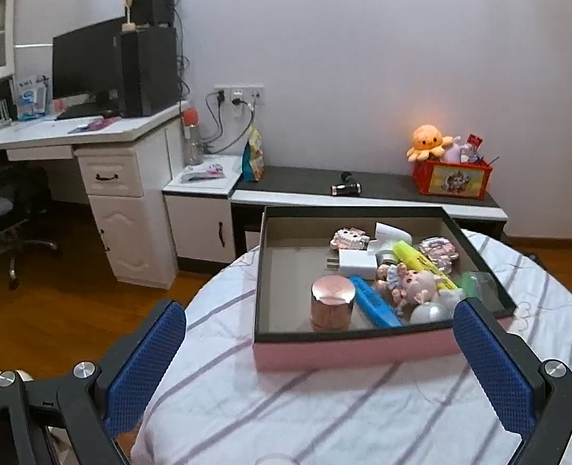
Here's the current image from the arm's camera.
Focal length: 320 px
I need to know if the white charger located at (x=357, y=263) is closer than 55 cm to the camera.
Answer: yes
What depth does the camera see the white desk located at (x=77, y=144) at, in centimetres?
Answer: 104.5 cm
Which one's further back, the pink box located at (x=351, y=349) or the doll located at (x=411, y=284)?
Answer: the doll
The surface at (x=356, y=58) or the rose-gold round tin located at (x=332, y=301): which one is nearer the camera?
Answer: the rose-gold round tin located at (x=332, y=301)
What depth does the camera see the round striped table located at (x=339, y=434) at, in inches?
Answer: 9.4 in
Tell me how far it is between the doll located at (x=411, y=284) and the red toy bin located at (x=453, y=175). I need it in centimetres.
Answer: 111.2 cm
